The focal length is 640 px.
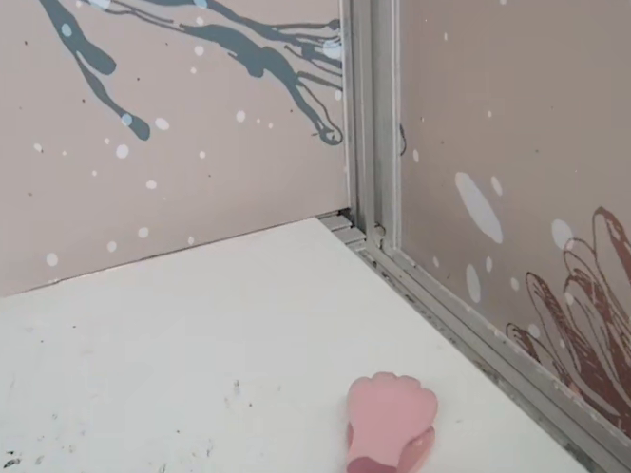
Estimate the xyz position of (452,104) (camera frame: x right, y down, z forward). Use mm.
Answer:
(103, -90, 492)

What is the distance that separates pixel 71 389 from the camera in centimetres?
39.3

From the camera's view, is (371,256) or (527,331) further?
(371,256)

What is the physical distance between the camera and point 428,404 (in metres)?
0.316

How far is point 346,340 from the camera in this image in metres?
0.420

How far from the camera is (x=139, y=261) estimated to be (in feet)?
1.888

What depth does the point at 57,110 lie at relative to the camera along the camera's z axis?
1.681 ft

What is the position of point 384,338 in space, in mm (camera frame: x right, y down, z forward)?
(45, 65, 417)

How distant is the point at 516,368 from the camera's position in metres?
0.457

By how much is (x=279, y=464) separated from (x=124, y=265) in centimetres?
26.0

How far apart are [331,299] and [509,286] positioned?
13.2 cm

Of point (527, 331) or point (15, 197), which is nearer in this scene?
point (527, 331)

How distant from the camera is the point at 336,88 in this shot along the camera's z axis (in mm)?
592

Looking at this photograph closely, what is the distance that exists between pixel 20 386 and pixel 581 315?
1.178ft

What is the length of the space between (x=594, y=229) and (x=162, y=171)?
349 mm

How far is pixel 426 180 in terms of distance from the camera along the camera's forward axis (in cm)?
55.6

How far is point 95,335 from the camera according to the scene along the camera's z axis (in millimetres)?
442

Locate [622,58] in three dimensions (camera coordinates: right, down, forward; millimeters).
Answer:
(157, -83, 339)

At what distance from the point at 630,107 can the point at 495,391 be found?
0.521 feet
